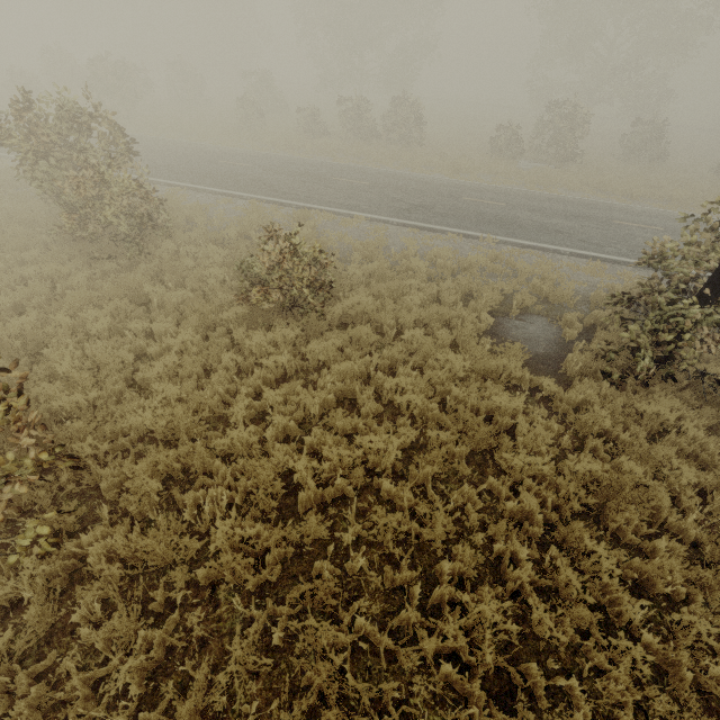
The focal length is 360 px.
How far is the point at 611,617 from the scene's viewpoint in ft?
13.6

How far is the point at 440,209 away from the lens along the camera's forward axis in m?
13.9

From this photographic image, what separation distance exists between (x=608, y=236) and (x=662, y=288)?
7598mm

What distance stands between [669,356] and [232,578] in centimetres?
774

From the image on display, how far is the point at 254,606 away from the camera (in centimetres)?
403

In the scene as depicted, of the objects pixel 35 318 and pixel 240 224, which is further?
pixel 240 224

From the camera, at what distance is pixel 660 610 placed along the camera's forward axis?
426cm

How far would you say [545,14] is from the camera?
2839 centimetres

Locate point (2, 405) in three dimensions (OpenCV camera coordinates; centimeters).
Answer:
(-392, 50, 395)

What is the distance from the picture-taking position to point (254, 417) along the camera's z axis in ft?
19.9

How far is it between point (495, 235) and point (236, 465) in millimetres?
11301

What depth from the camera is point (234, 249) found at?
9859 millimetres

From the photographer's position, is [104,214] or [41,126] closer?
[104,214]

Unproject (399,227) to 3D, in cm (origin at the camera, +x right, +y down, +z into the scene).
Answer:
(141, -467, 1273)

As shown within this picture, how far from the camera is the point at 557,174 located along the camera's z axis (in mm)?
19734

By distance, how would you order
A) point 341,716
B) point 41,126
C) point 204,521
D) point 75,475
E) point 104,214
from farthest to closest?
point 41,126
point 104,214
point 75,475
point 204,521
point 341,716

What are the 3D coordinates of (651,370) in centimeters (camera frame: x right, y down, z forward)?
(506, 19, 623)

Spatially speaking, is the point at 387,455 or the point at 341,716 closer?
the point at 341,716

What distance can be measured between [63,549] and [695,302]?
30.9 feet

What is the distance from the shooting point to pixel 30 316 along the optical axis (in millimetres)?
6930

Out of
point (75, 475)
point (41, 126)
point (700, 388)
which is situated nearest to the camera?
point (75, 475)
